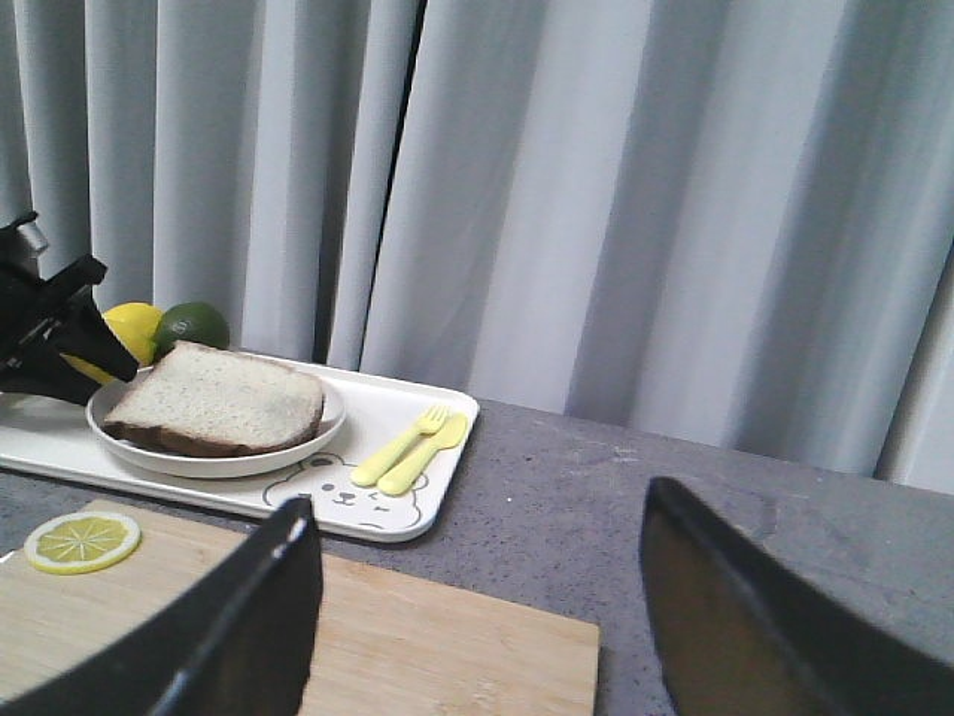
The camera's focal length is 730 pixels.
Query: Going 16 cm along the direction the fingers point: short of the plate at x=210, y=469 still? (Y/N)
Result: Y
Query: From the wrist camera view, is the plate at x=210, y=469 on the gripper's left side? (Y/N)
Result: Y
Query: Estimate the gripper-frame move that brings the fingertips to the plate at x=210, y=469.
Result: 18.7 cm left, 19.5 cm down, 35.9 cm forward
